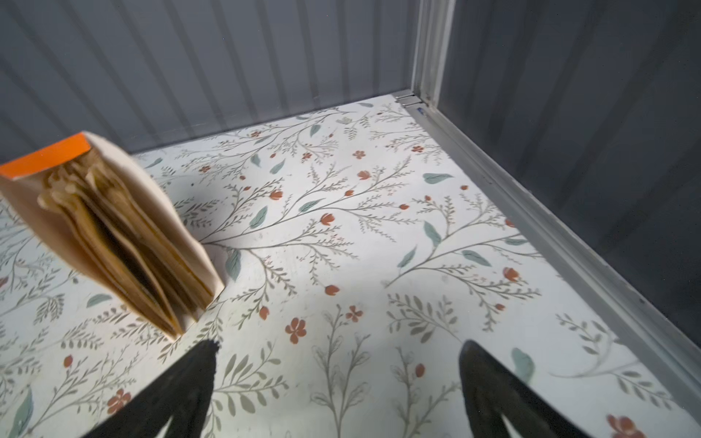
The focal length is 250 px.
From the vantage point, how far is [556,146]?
0.256m

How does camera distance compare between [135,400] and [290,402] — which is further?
[290,402]

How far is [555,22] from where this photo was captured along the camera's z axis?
230 millimetres

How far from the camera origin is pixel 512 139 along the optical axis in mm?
309

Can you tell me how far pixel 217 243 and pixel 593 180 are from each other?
368 millimetres

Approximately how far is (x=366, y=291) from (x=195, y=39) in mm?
395

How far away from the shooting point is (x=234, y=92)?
404 millimetres

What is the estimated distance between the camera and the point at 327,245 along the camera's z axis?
23.5cm

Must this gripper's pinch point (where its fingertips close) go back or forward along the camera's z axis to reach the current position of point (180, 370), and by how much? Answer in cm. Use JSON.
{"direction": "back", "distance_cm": 2.0}

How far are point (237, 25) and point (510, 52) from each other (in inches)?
13.97

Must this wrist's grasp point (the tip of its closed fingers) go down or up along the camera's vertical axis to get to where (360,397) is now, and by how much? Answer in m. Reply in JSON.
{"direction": "down", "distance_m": 0.060}

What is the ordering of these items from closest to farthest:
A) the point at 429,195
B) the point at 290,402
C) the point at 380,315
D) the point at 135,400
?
1. the point at 135,400
2. the point at 290,402
3. the point at 380,315
4. the point at 429,195

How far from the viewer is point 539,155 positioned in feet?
0.906

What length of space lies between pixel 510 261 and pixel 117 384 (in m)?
0.313

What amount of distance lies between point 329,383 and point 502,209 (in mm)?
219

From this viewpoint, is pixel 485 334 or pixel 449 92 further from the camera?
pixel 449 92

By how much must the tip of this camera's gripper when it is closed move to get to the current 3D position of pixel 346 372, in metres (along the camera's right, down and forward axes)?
(0.007, 0.051, 0.072)

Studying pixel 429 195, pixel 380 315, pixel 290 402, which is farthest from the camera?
pixel 429 195

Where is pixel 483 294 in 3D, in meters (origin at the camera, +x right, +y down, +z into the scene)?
(0.112, 0.058, 0.189)

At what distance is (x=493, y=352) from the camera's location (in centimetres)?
16.4

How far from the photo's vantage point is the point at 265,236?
0.821 feet

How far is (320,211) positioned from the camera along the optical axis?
10.39 inches

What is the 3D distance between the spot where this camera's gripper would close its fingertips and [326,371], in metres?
0.090

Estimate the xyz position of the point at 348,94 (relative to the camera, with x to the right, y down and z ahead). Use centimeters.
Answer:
(1.8, -20.5, 45.1)

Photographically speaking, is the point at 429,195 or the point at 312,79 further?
the point at 312,79

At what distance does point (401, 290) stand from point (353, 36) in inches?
14.81

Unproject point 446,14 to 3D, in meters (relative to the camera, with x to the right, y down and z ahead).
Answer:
(0.163, -0.280, 0.369)
